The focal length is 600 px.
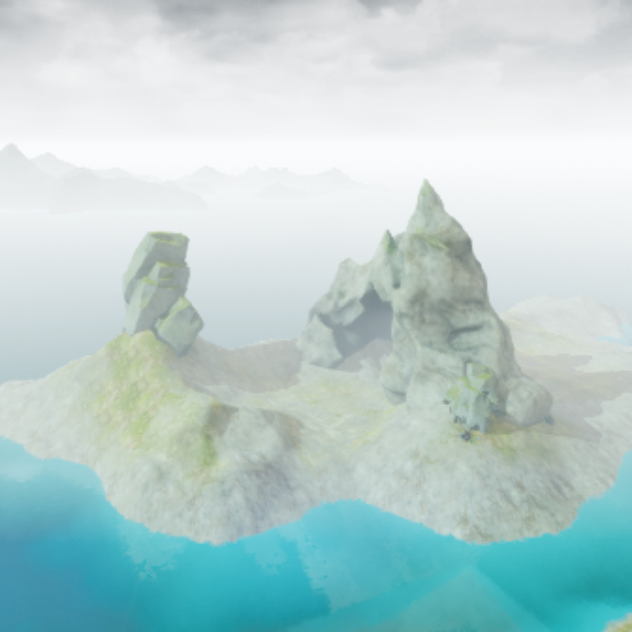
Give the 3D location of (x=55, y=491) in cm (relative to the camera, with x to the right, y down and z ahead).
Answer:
(-3188, 2107, 7340)

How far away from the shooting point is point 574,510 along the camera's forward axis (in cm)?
7182

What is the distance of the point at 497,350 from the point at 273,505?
34.8m

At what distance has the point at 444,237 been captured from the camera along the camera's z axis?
3220 inches

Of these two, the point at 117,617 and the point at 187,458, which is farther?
the point at 187,458

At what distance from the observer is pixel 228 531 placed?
6394 centimetres

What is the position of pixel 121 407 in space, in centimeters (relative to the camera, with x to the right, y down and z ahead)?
(-2593, 1182, 7902)

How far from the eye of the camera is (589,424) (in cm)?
8738

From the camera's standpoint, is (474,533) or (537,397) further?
(537,397)

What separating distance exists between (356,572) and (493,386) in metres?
27.7

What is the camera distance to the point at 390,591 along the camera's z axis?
204ft

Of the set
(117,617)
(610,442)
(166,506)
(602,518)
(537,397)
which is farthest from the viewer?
(610,442)

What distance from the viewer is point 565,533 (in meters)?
68.5

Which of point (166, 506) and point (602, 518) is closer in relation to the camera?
point (166, 506)

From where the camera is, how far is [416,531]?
222 feet

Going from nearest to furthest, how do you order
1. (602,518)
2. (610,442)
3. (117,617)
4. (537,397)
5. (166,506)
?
(117,617)
(166,506)
(602,518)
(537,397)
(610,442)

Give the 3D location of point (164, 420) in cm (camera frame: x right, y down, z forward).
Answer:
(-1897, 1258, 7463)

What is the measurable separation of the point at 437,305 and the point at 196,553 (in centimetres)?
4178

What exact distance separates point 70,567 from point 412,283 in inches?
2023

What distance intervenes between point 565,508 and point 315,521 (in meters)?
26.6

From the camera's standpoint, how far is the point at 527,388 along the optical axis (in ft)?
263

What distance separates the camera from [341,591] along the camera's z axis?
62.5 metres

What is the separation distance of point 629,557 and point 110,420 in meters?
59.2
